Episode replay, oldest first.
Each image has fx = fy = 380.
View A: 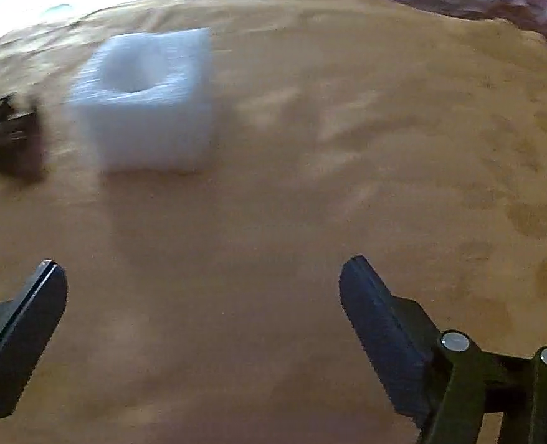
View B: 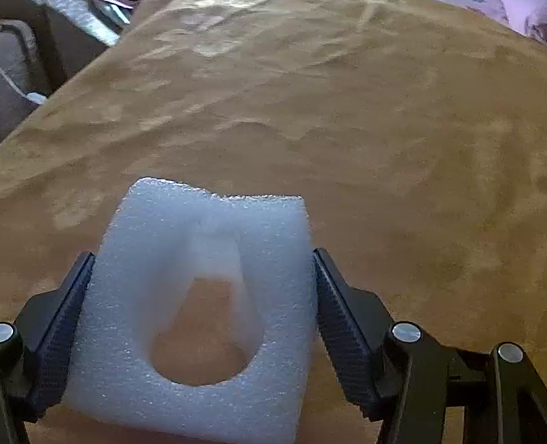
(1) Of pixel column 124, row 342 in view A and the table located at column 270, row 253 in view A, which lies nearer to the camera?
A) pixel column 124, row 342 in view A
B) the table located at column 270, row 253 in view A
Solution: A
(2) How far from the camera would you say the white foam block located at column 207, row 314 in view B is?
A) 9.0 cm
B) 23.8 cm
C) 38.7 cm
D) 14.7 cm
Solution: D
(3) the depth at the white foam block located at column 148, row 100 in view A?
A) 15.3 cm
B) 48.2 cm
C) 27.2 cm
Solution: A
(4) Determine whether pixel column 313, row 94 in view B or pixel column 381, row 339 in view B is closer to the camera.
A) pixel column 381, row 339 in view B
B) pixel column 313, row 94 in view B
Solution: A
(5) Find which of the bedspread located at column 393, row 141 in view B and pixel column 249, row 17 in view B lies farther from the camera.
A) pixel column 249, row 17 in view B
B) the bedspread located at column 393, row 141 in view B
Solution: A
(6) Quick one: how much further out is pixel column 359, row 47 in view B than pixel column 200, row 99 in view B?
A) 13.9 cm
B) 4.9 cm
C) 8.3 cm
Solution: B
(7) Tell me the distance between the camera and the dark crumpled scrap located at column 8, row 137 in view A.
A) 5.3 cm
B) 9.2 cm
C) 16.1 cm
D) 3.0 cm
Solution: C
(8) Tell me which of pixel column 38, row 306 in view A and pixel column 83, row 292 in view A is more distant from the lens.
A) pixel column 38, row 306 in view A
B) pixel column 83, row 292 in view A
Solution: B
